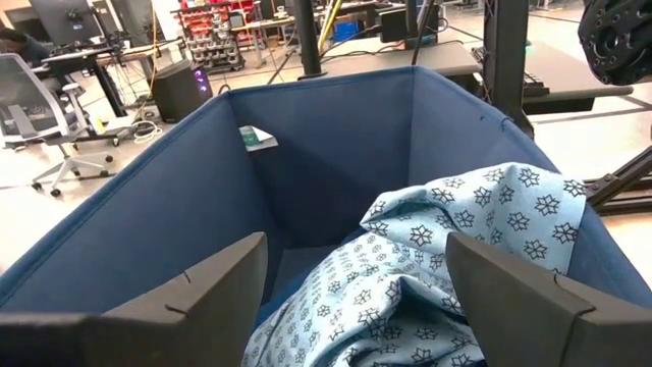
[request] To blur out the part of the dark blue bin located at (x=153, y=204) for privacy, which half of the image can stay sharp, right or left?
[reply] Right.
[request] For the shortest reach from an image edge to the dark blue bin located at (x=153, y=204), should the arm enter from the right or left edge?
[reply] Left.
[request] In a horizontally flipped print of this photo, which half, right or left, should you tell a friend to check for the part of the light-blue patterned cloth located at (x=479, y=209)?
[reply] Left.
